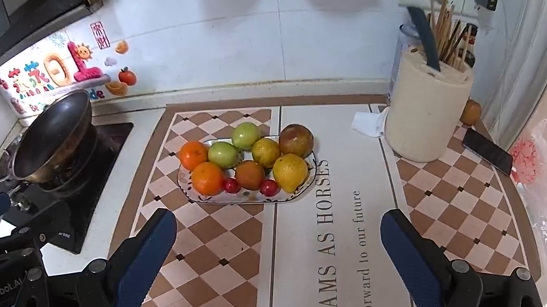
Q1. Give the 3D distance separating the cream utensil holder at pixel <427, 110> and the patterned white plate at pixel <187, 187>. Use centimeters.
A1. 47.2 centimeters

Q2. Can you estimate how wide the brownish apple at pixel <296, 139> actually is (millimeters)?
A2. That'd be about 66 millimeters.

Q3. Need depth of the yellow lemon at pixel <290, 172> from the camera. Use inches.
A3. 17.2 inches or so.

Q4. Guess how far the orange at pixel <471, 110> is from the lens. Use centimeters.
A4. Approximately 51.7 centimeters.

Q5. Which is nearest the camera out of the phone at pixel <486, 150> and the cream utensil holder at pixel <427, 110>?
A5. The cream utensil holder is in front.

